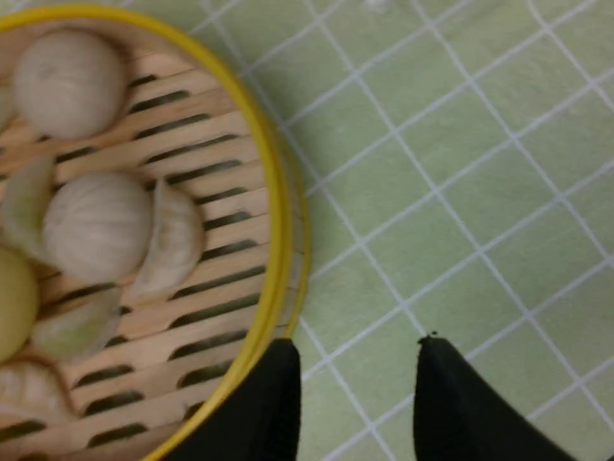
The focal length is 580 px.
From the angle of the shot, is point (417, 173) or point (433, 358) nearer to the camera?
point (433, 358)

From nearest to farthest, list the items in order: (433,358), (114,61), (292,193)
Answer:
(433,358) → (292,193) → (114,61)

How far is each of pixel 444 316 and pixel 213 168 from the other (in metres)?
0.142

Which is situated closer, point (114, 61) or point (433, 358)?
point (433, 358)

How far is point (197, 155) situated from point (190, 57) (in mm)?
49

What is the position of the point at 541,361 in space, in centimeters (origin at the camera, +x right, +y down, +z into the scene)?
(11.4, 6.4, 27.4)

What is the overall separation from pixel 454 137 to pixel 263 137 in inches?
4.33

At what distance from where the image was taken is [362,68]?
1.043 feet

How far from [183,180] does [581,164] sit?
20.5 cm

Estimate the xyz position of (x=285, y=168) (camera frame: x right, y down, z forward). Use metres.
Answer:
(-0.010, -0.028, 0.265)

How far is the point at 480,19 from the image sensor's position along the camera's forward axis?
31.1 centimetres

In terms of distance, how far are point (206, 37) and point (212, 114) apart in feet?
0.177

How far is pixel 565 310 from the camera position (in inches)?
10.88

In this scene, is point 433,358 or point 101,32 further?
point 101,32

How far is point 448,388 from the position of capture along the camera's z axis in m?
0.091

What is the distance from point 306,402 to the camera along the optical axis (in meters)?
0.289

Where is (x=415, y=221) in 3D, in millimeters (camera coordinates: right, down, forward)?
(56, -4, 296)

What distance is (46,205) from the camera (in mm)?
300

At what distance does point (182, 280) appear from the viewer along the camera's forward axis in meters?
0.285

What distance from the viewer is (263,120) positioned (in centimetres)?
25.9

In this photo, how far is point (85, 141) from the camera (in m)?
0.312

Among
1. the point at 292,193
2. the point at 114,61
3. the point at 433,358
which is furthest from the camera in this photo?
the point at 114,61

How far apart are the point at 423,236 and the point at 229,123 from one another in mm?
119
